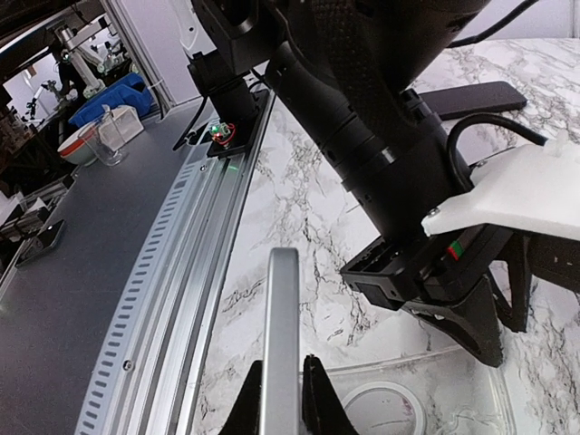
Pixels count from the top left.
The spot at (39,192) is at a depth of 62.9cm.
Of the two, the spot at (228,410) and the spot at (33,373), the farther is the spot at (33,373).
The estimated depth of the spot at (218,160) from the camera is 42.9cm.
